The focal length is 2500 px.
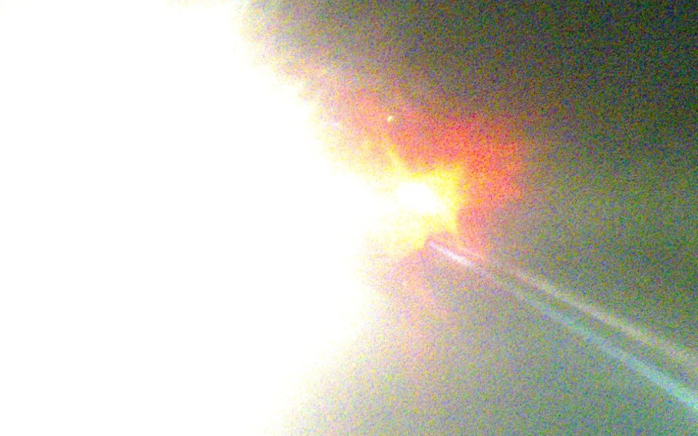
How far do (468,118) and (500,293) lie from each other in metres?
1.65

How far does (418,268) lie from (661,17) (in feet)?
79.1

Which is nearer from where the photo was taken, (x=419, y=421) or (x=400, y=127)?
(x=419, y=421)

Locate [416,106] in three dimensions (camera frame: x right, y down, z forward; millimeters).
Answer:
(625, -1030, 23241)

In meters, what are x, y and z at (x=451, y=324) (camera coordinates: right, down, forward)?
(0.95, 0.99, 23.25)

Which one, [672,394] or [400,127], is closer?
[672,394]

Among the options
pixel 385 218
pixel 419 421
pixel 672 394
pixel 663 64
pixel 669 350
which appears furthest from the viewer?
pixel 663 64

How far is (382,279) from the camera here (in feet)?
76.2

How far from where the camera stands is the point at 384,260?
23210 millimetres

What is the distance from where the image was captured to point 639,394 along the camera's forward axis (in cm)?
1466

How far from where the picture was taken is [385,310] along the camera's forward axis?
75.7ft

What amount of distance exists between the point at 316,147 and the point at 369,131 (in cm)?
51

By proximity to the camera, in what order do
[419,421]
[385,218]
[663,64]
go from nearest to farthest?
[419,421] → [385,218] → [663,64]

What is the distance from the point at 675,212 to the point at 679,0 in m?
14.5

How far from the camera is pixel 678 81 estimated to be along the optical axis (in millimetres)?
46334

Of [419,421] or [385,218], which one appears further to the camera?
[385,218]

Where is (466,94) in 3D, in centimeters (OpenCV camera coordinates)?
(109, -114, 2319)

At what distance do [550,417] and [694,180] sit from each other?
22374 millimetres

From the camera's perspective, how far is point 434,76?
23.2 meters

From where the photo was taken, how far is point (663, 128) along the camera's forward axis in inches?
1851

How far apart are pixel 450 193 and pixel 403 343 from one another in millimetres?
1482

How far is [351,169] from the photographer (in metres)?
23.2

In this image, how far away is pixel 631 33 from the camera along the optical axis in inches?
1853
